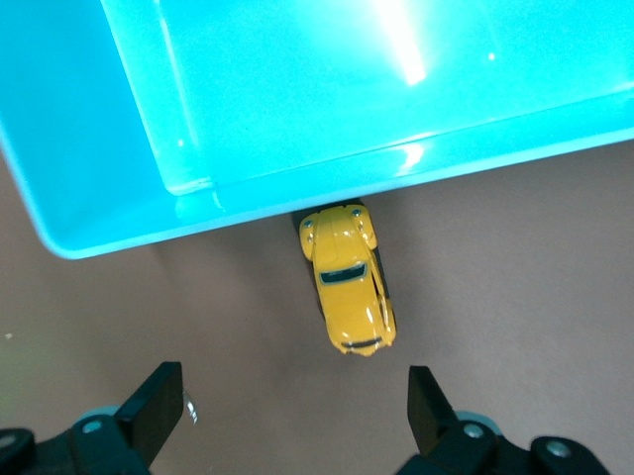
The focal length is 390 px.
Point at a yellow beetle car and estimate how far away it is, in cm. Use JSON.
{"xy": [338, 237], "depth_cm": 23.5}
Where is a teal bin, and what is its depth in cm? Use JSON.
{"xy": [161, 119], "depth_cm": 25.0}
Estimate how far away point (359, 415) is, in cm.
30.2
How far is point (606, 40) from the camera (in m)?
0.212
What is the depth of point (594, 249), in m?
0.245
